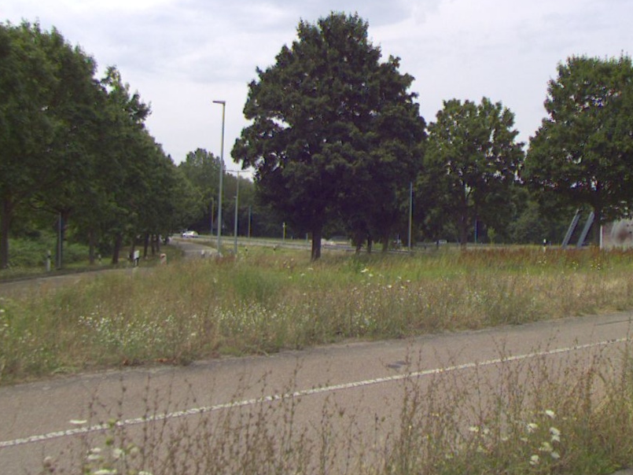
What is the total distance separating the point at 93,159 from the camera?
147 feet

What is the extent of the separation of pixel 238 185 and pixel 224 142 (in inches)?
1414

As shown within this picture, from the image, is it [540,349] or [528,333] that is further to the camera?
[528,333]

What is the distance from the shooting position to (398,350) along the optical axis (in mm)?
8187

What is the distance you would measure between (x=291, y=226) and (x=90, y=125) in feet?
49.2

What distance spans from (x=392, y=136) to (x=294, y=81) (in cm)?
663

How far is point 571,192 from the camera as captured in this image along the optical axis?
180ft

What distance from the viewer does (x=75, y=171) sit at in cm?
4638

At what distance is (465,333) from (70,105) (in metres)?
33.9

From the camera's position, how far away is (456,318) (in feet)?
33.2

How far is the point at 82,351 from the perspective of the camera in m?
7.25

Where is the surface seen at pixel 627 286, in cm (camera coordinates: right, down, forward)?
(608, 93, 1520)

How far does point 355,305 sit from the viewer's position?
32.8 feet

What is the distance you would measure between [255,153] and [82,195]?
711 inches

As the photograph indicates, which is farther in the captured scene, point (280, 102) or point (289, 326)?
point (280, 102)

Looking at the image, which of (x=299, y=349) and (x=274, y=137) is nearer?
(x=299, y=349)

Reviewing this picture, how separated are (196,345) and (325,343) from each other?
1.50m

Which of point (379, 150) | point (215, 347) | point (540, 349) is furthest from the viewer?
point (379, 150)

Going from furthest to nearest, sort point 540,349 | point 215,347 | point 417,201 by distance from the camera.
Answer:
1. point 417,201
2. point 540,349
3. point 215,347

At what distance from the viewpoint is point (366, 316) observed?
358 inches

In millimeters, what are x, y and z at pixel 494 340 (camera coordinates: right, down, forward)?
(2077, 1149, 9056)

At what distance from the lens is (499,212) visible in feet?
190

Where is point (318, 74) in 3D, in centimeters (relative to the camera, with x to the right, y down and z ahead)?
(10, -930, 4616)
